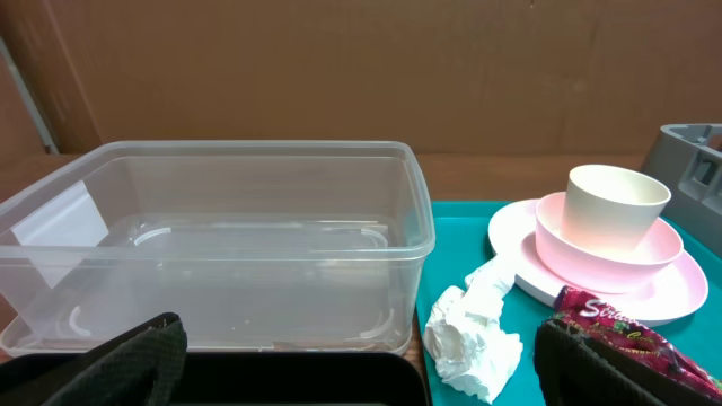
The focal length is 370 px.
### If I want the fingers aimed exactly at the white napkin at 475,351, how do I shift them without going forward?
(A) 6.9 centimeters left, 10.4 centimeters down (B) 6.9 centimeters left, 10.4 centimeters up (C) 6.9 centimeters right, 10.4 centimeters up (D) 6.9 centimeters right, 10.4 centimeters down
D

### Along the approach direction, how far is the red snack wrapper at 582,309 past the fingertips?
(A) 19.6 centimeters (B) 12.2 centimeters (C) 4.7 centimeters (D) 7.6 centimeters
B

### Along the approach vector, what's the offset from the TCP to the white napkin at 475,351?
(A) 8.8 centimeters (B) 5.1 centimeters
A

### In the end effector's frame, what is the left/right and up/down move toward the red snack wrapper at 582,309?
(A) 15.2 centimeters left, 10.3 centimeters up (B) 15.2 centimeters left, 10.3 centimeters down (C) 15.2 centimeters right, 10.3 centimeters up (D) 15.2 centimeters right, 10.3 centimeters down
D

